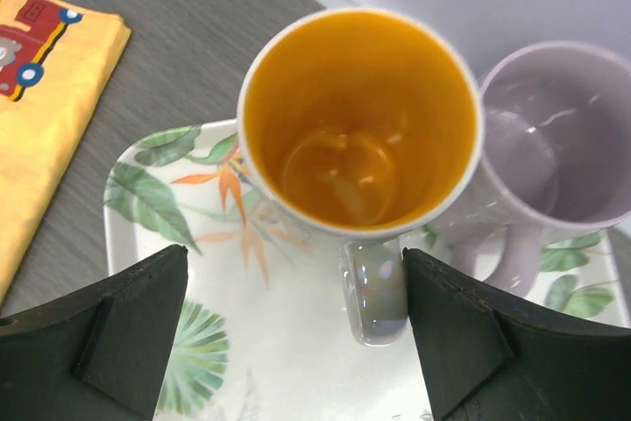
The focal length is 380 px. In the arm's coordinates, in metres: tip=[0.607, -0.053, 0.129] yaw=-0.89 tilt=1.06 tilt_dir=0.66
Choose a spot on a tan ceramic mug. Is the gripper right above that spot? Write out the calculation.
Tan ceramic mug: pixel (360, 124)
Going straight down, the gripper lands at: (288, 267)
Gap right in the image ≈ 0.043 m
Gap up in the image ≈ 0.085 m
Image right, in the arm's axes = (cos(yaw), sin(yaw)) = (cos(-0.89), sin(-0.89)) = (0.629, -0.777)
Image up, in the arm's axes = (-sin(yaw), cos(yaw)) = (0.777, 0.629)
Move = gap right × image right + gap up × image up = 0.043 × (0.629, -0.777) + 0.085 × (0.777, 0.629) = (0.093, 0.020) m
New position = tip + move = (0.607, -0.053) + (0.093, 0.020) = (0.700, -0.033) m
Distance to move = √(0.093² + 0.020²) = 0.095 m
Lined up (within 0.02 m)? 0.095 ≥ 0.02, so no
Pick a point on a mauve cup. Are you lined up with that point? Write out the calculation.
Mauve cup: pixel (571, 171)
Going straight down, the gripper lands at: (288, 267)
Gap right in the image ≈ 0.171 m
Gap up in the image ≈ 0.057 m
Image right, in the arm's axes = (cos(yaw), sin(yaw)) = (cos(-0.89), sin(-0.89)) = (0.629, -0.777)
Image up, in the arm's axes = (-sin(yaw), cos(yaw)) = (0.777, 0.629)
Move = gap right × image right + gap up × image up = 0.171 × (0.629, -0.777) + 0.057 × (0.777, 0.629) = (0.152, -0.097) m
New position = tip + move = (0.607, -0.053) + (0.152, -0.097) = (0.759, -0.150) m
Distance to move = √(0.152² + (-0.097)²) = 0.180 m
Lined up (within 0.02 m)? 0.180 ≥ 0.02, so no
